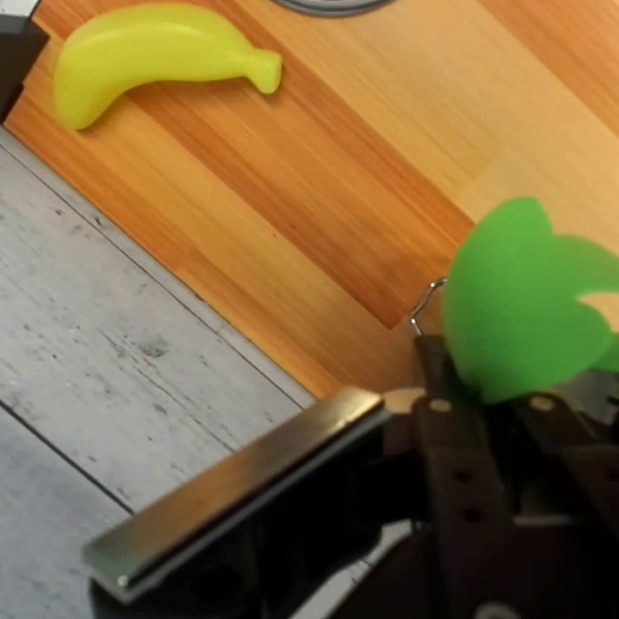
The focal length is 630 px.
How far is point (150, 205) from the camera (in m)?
0.287
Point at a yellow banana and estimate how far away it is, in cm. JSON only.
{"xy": [158, 41], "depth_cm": 24.0}
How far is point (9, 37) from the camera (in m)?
0.245
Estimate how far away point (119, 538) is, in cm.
8.8
